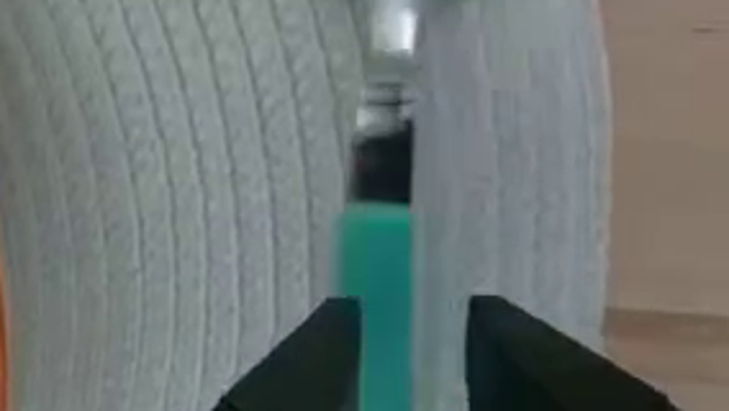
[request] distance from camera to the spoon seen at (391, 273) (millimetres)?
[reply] 120
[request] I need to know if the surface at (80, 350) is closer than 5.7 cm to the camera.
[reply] no
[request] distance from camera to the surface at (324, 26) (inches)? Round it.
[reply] 5
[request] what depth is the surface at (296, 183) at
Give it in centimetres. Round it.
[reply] 12
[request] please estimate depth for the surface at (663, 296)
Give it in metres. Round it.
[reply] 0.13
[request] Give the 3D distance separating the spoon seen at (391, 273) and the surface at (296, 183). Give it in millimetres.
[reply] 20
